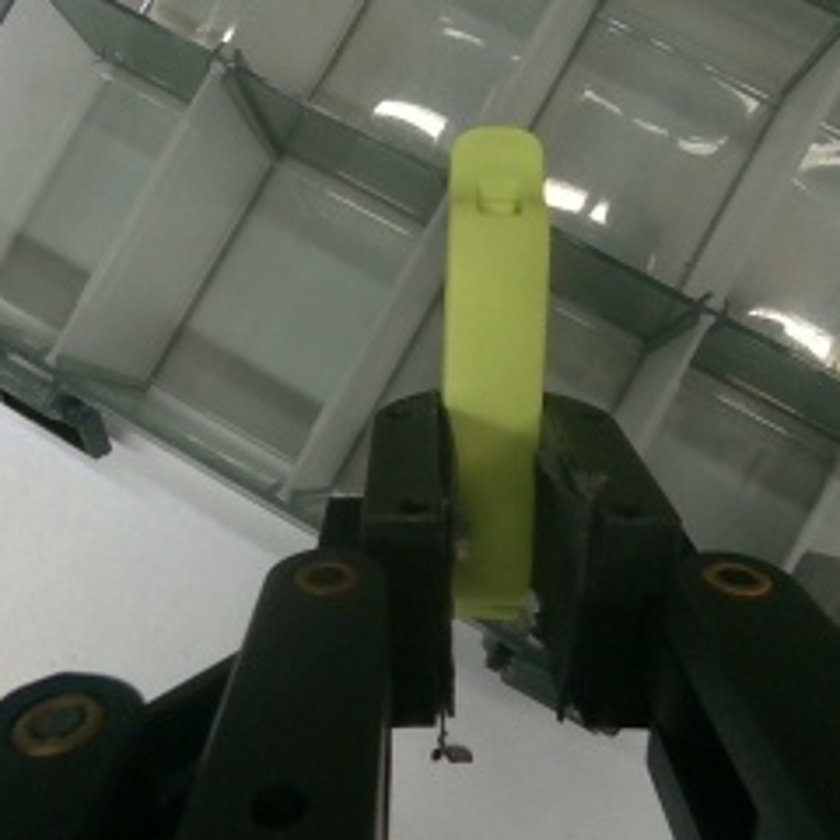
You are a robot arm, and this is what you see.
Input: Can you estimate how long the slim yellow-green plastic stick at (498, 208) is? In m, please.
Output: 0.057 m
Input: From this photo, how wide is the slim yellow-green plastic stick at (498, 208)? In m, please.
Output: 0.010 m
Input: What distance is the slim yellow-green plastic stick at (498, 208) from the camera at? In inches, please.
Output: 3.3 in
